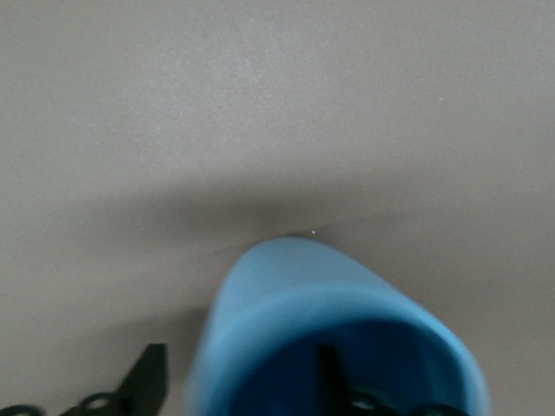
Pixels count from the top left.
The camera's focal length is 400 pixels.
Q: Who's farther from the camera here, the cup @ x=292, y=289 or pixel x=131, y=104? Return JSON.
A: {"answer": "pixel x=131, y=104"}
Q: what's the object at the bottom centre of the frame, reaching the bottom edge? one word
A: cup
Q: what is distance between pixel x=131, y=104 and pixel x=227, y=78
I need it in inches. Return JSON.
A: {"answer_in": 1.8}
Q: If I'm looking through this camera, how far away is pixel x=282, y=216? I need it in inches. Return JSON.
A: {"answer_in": 7.9}
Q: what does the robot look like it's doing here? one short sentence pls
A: The gripper seems to be grasping or about to grasp a blue cup.
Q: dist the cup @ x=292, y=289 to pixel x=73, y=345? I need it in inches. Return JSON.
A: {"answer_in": 5.3}
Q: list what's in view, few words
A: blue cup, black gripper fingers, plain greyish surface
